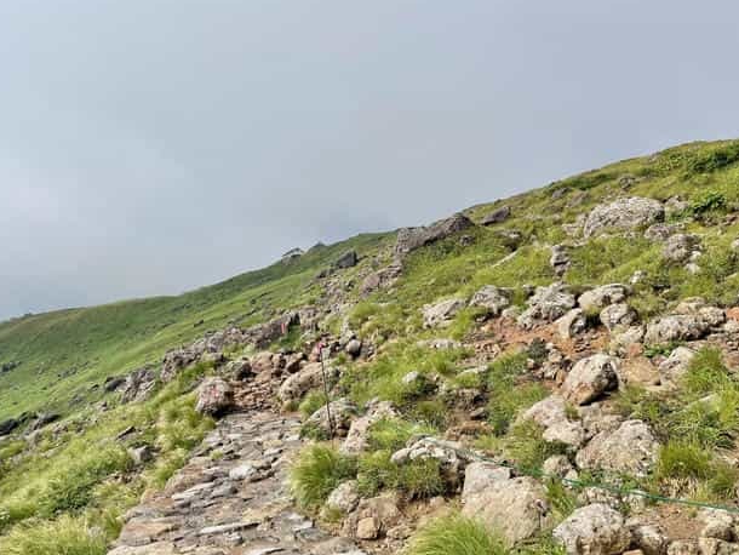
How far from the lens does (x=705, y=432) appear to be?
6808 mm

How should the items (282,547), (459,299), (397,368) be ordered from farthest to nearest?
1. (459,299)
2. (397,368)
3. (282,547)

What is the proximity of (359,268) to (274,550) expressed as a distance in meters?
46.3

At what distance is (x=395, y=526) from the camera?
7.23m

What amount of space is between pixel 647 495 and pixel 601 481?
795 millimetres

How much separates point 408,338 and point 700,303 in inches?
352

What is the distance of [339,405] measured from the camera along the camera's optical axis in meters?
13.4

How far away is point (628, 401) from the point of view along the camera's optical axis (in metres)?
8.20

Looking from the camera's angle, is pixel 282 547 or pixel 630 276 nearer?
pixel 282 547

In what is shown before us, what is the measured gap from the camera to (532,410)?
907 centimetres

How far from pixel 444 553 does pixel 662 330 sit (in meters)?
7.50

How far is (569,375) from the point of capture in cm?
968

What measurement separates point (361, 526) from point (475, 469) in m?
2.02

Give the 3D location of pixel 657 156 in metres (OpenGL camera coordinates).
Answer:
(29.41, 12.32, -48.86)

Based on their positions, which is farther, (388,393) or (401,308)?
(401,308)

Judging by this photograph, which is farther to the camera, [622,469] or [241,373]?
[241,373]

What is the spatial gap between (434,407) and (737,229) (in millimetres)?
11819

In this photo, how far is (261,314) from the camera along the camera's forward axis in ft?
224

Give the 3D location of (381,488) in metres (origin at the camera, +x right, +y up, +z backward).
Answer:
(0.19, -3.68, -8.21)

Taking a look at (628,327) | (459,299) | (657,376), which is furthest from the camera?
(459,299)

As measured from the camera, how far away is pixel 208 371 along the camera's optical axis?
23.2 meters

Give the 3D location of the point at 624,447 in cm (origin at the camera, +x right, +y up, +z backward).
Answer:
(372, -249, -700)

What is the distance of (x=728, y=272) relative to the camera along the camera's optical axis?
12.5 meters
